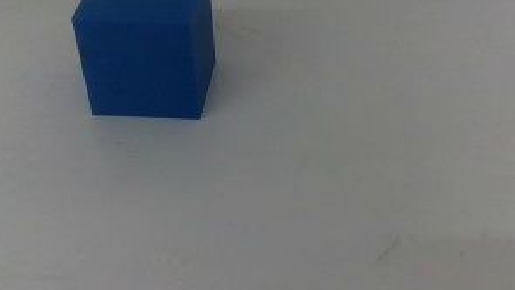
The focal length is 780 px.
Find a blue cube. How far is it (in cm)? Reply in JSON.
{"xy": [144, 11], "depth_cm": 34.0}
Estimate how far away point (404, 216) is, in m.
0.32
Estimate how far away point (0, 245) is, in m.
0.30
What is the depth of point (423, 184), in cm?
33.1
